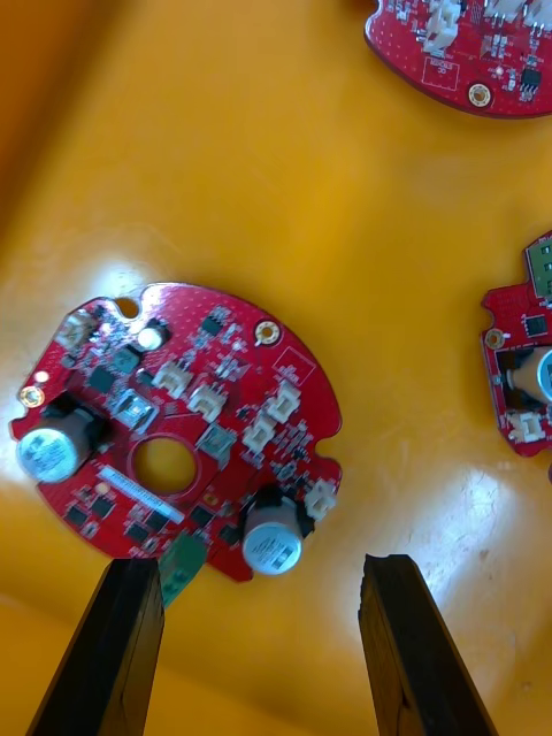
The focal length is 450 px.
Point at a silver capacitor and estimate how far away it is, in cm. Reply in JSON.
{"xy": [269, 541], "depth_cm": 11.8}
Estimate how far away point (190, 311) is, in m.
0.12
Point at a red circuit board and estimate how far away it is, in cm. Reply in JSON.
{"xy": [230, 357], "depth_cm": 12.3}
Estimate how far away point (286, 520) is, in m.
0.12
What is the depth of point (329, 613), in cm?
15.2
